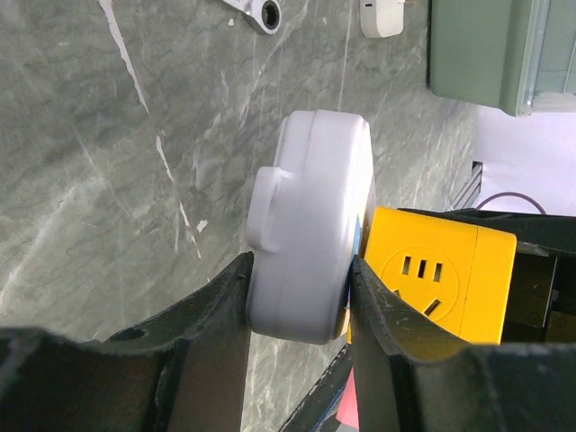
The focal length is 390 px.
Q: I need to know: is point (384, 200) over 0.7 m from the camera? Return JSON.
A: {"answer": false}
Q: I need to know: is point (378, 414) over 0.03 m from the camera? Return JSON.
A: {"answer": true}
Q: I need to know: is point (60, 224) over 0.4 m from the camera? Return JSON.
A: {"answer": false}
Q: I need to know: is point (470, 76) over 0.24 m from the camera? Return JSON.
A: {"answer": true}
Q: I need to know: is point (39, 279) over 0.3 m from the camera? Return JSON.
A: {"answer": false}
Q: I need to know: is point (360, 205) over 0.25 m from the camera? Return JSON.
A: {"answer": false}
